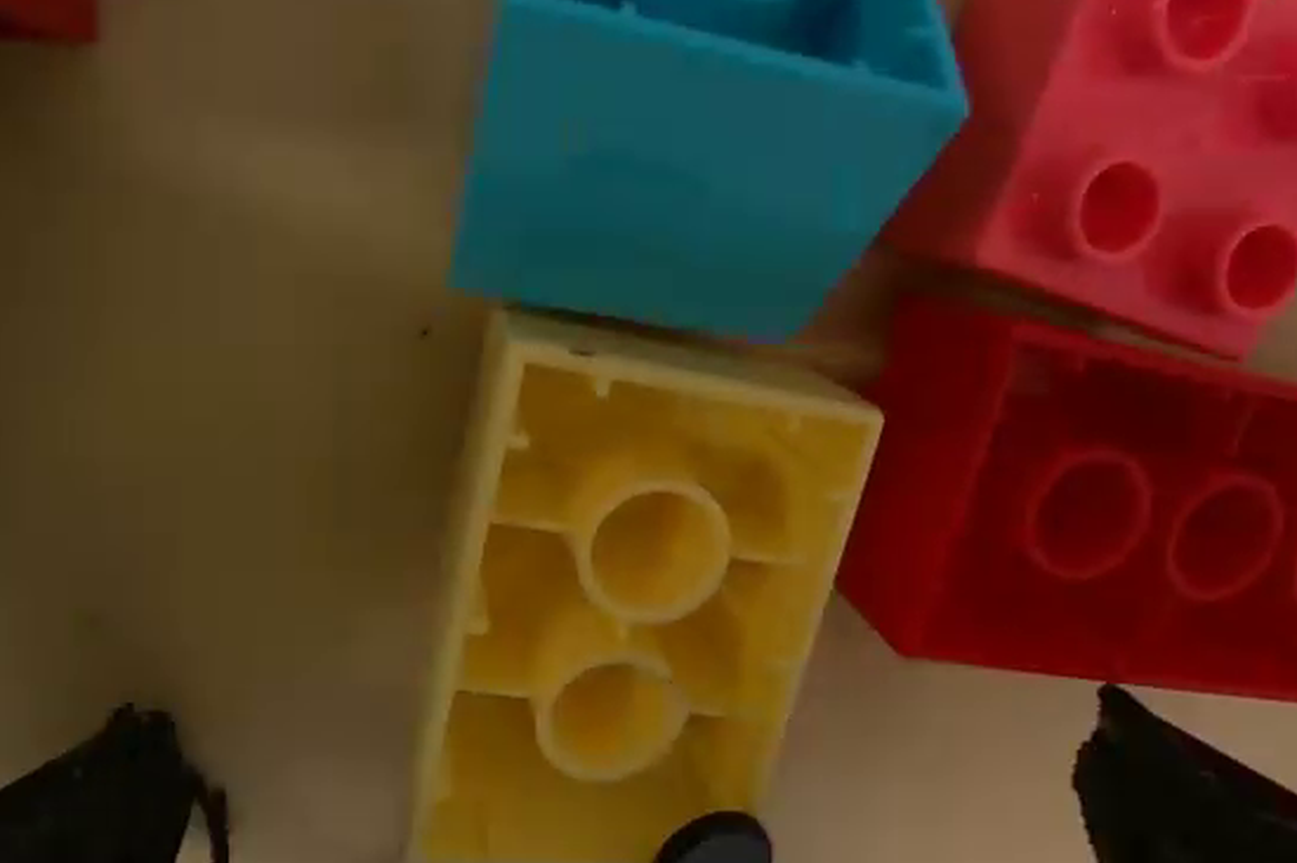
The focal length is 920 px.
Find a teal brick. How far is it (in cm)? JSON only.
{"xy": [656, 211], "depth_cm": 7.1}
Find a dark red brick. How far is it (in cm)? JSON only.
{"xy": [1116, 515], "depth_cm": 9.2}
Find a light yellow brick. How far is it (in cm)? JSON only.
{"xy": [635, 588], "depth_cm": 8.3}
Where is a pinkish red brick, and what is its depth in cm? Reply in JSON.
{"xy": [1187, 137], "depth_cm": 8.1}
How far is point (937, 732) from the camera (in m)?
0.12
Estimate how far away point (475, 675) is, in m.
0.08
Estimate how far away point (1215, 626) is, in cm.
9.8
